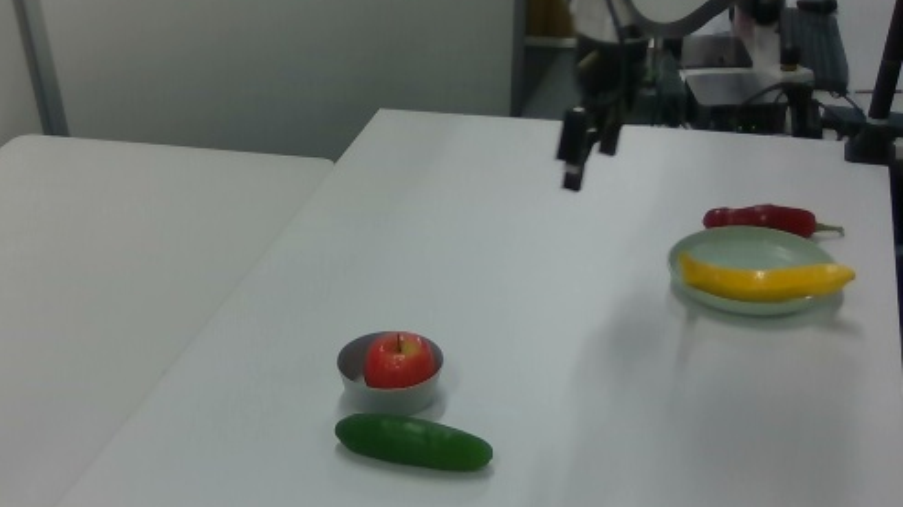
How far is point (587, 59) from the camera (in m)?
1.158
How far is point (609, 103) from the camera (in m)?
1.204
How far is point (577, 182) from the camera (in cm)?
123.4
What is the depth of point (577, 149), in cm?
118.3
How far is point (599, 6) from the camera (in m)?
1.109
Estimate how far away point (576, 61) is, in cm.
117.6
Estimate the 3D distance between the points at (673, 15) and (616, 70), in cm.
16.8
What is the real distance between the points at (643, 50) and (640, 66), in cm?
1.8
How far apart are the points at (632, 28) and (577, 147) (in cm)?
12.9
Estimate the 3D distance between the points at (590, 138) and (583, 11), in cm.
13.5
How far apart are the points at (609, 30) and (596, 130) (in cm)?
11.4
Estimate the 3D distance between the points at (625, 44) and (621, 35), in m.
0.025
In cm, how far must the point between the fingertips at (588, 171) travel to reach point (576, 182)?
5.6
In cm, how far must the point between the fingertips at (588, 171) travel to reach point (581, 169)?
5.8
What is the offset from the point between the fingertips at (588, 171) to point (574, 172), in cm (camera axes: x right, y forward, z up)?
-2.9, -5.3, -1.3
